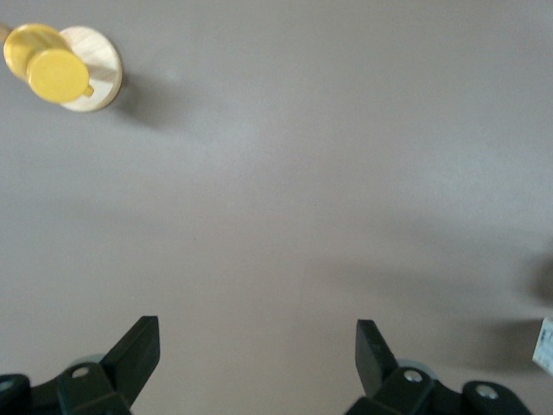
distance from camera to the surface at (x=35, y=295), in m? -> 0.596 m
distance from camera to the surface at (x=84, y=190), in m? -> 0.566 m
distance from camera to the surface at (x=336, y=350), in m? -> 0.559 m
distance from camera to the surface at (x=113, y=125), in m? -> 0.549 m
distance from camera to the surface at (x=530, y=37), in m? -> 0.482 m
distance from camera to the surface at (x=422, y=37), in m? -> 0.493 m
